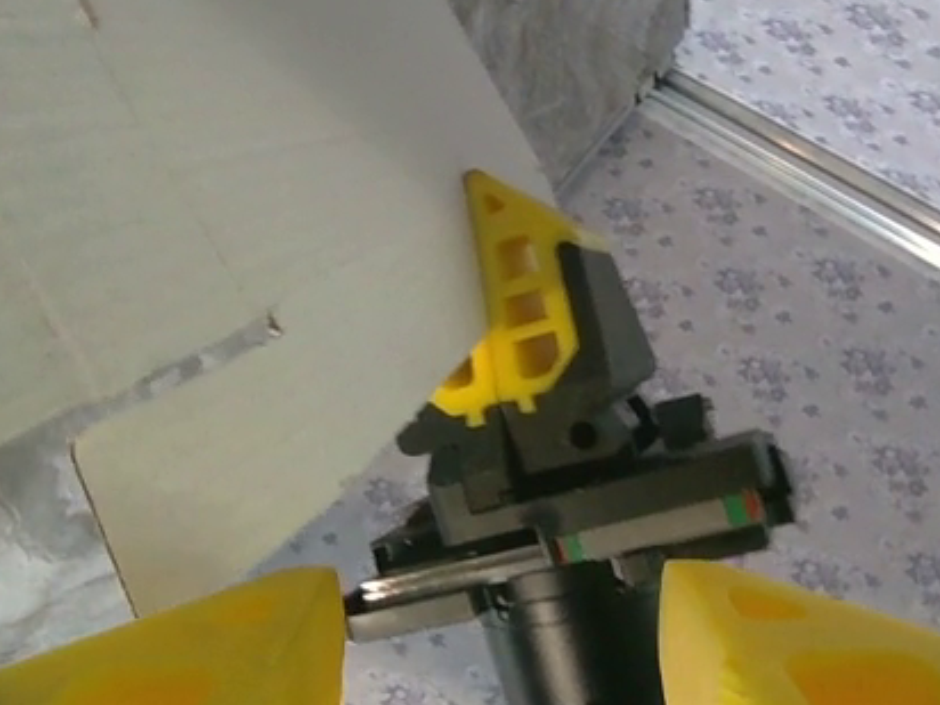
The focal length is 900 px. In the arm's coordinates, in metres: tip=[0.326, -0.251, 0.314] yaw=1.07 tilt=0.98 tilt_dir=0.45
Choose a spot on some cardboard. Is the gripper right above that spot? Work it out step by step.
Cardboard: at (33, 179)
Going straight down, the gripper lands at: (201, 357)
Offset right in the image ≈ -0.003 m
Offset up in the image ≈ 0.024 m
Image right, in the arm's axes = (cos(yaw), sin(yaw)) = (cos(1.07), sin(1.07)) = (0.480, 0.877)
Image up, in the arm's axes = (-sin(yaw), cos(yaw)) = (-0.877, 0.480)
Move = offset right × image right + offset up × image up = -0.003 × (0.480, 0.877) + 0.024 × (-0.877, 0.480) = (-0.022, 0.009) m
New position = tip + move = (0.326, -0.251) + (-0.022, 0.009) = (0.304, -0.242) m
Distance to move = √((-0.022)² + 0.009²) = 0.024 m
Lined up (within 0.02 m)? 0.024 ≥ 0.02, so no
